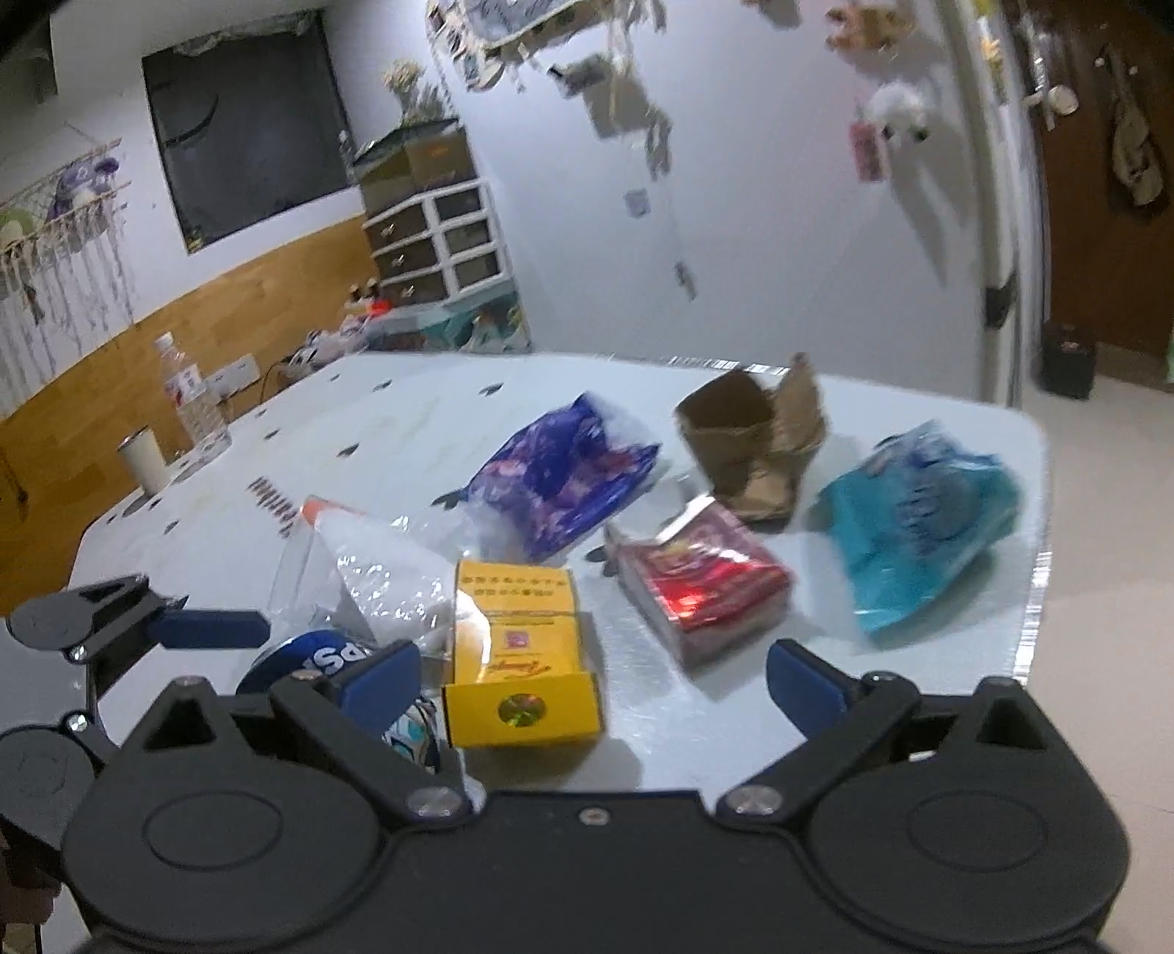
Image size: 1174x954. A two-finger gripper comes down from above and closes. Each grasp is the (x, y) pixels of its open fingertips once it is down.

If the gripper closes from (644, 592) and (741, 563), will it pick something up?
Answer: No

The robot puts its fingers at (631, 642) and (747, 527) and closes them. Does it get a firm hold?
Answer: Yes

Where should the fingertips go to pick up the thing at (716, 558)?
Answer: [[600, 601], [784, 553]]

